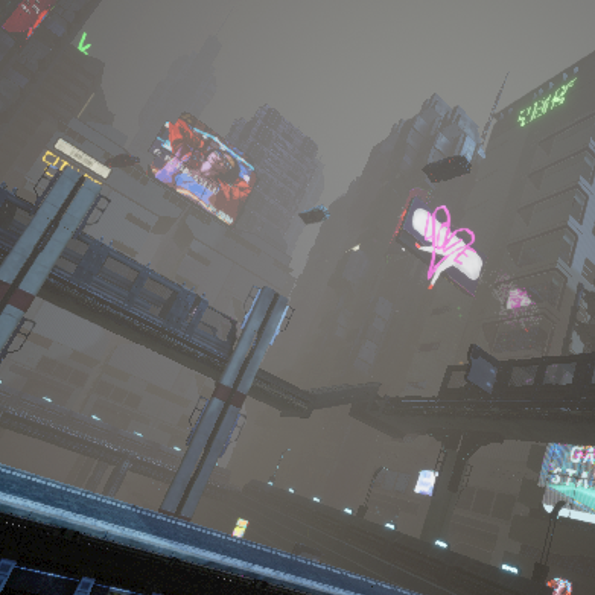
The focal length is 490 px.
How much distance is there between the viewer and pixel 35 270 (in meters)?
31.5

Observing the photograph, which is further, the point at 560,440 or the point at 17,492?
the point at 560,440

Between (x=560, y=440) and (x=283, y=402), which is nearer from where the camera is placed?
(x=560, y=440)

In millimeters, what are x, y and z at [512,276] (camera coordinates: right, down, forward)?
(27096, -2496, 58863)

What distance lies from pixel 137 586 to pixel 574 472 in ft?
112

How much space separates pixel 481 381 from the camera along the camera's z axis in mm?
30646

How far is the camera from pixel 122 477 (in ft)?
181

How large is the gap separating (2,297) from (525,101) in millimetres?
78952

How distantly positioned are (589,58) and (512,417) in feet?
211

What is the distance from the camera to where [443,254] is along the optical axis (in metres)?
62.0

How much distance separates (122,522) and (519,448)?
1705 inches

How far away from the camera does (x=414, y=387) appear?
64.4 meters

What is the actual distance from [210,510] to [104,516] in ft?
187

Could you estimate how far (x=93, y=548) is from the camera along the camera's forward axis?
901 centimetres

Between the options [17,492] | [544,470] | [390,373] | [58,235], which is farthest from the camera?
[390,373]

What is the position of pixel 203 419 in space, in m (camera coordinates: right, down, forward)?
(-6.26, 8.56, 33.72)

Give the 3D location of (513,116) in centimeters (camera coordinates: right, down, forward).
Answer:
(3559, -2888, 8001)

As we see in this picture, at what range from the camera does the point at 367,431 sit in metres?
70.6

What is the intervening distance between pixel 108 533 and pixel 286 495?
43.3 metres

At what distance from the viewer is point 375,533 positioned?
33.9 m

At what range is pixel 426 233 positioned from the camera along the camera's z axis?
6138cm

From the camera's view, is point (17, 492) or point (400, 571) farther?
point (400, 571)

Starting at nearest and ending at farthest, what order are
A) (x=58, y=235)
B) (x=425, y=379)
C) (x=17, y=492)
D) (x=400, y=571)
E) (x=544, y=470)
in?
(x=17, y=492) → (x=400, y=571) → (x=58, y=235) → (x=544, y=470) → (x=425, y=379)
